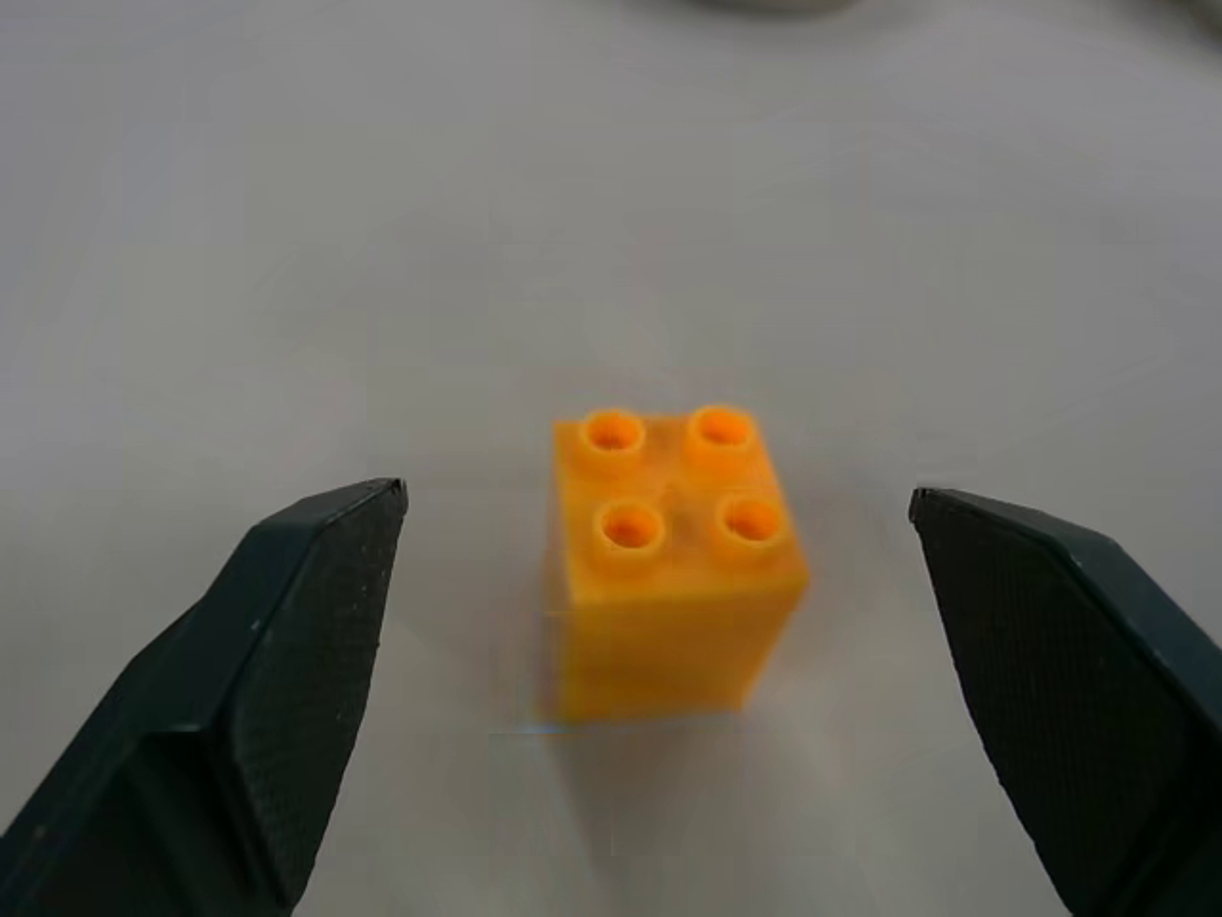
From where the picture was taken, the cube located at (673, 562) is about 0.107 metres away.
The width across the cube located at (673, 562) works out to 0.034 metres.
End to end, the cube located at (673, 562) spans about 0.051 metres.
